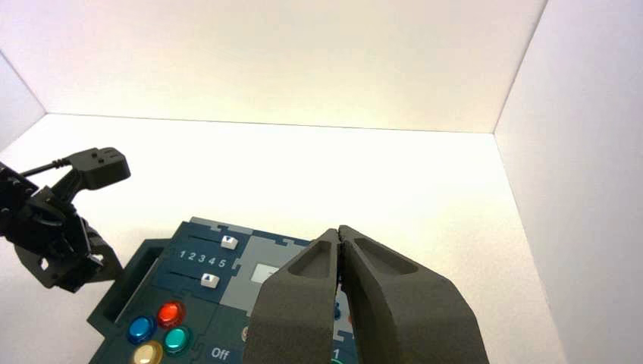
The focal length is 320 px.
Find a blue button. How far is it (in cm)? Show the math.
Location: (141, 330)
Endpoints: (128, 330), (155, 330)
Size in the image = 155 - 128 = 27 px
True size ~ 2.9 cm
Depth = focal length * true size / size in the image = 320 * 2.9 / 27 = 34.4 cm
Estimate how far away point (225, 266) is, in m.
0.419
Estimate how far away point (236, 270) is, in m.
0.414
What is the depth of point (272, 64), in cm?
63.7
